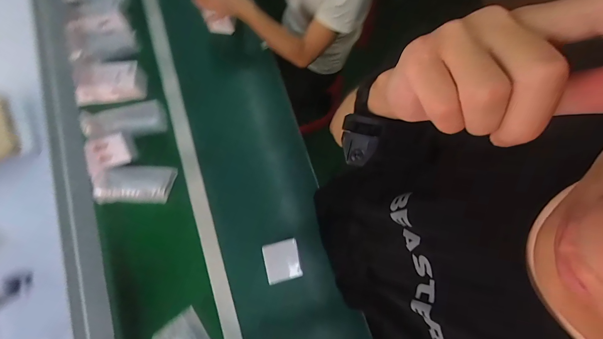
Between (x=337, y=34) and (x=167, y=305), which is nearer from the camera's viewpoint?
(x=167, y=305)

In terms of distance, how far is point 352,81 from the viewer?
3.797 ft

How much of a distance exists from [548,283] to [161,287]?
2.471 ft

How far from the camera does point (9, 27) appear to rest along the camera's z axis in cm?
36.1

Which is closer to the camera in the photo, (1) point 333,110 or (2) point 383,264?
(2) point 383,264

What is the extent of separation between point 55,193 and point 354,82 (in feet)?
3.41

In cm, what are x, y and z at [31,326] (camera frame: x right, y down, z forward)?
(-24.8, 14.4, 26.4)

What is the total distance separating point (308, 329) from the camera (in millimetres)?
715

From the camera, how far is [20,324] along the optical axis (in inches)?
10.31

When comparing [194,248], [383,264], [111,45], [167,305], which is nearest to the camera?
[383,264]

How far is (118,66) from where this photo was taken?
29.86 inches

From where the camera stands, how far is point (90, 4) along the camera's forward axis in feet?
2.74

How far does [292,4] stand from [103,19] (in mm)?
572

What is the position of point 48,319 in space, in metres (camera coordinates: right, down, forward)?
(-0.238, 0.141, 0.270)

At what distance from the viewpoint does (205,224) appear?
744mm

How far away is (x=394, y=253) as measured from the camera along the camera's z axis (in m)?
0.39

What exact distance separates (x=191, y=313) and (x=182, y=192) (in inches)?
11.77

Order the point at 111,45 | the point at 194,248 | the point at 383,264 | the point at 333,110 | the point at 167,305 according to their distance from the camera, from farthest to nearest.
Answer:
the point at 333,110
the point at 111,45
the point at 194,248
the point at 167,305
the point at 383,264

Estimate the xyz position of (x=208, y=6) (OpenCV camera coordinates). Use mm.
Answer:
(-253, -445, 782)

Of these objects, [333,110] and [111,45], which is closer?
[111,45]

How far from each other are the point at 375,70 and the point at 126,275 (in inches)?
40.44

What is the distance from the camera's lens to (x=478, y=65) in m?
0.13

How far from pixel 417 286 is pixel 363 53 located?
35.09 inches
